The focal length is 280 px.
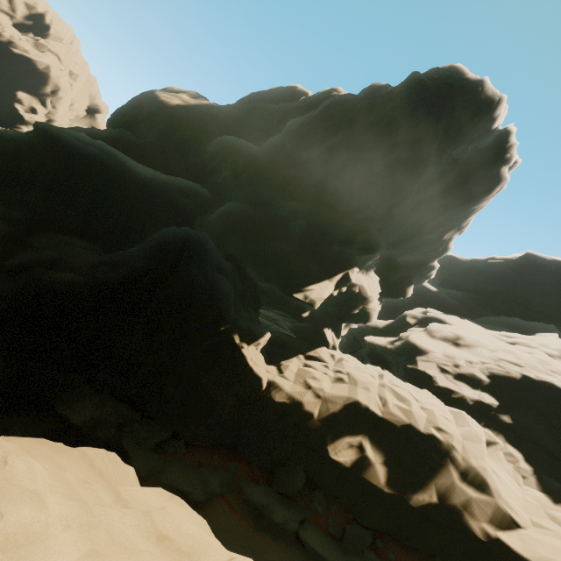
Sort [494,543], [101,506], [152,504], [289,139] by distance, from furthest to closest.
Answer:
1. [289,139]
2. [494,543]
3. [152,504]
4. [101,506]

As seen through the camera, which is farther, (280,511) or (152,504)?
(280,511)

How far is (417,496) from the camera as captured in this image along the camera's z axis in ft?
39.8

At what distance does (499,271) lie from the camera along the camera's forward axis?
45125mm

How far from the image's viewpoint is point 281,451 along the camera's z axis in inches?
559

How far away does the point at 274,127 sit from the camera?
3222 centimetres

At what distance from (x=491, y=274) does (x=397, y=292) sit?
2460cm

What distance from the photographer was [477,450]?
542 inches

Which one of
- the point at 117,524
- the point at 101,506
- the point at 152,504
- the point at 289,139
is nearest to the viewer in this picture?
the point at 117,524

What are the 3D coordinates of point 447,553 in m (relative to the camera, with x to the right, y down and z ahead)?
(7.28, 11.90, 12.23)

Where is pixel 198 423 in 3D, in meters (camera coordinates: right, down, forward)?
(-4.31, 7.54, 14.77)

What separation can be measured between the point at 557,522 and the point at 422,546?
19.0ft

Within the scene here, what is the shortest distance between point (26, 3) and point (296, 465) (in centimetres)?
9022

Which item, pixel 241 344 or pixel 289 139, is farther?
pixel 289 139

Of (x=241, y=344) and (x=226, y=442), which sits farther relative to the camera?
(x=226, y=442)

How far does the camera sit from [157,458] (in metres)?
13.1

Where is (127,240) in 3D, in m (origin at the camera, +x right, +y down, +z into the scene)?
(-8.96, -2.33, 16.42)

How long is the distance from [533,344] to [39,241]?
36.4 metres

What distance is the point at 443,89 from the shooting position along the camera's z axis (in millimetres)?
21969

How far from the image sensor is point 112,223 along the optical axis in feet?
52.0

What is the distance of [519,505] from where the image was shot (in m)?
12.6

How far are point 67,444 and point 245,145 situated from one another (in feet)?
77.7

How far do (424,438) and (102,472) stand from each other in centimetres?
1414
